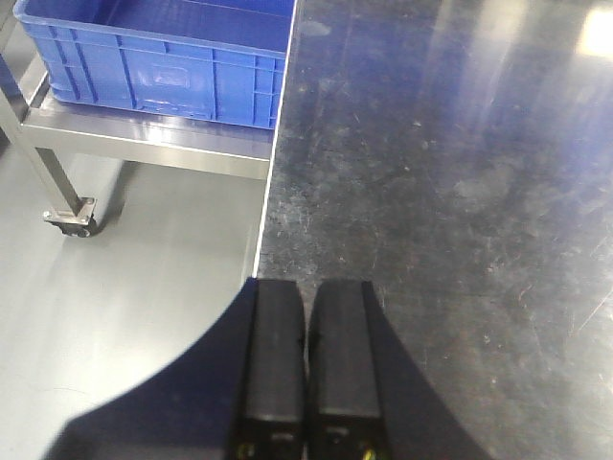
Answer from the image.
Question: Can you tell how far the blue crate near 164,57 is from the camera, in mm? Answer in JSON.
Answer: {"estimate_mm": 721}

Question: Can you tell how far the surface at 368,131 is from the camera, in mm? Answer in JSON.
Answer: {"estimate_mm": 316}

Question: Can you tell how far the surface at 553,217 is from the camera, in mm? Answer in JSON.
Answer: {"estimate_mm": 292}

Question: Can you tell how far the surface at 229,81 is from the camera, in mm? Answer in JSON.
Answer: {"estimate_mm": 752}

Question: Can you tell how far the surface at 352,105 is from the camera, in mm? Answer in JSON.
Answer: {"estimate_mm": 325}

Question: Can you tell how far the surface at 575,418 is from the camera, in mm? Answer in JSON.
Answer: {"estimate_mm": 219}

